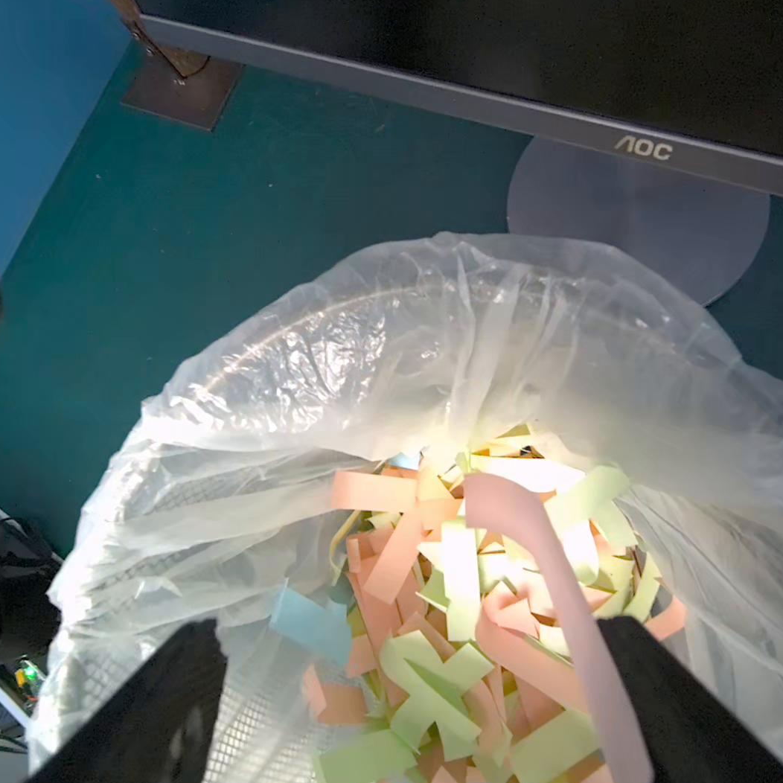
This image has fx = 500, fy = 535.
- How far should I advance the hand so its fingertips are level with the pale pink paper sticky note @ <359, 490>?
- About 0.170 m
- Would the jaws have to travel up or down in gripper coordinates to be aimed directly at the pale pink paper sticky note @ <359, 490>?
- Down
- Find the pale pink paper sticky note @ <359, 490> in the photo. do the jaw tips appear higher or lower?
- Lower
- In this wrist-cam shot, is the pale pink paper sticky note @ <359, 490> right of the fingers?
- No
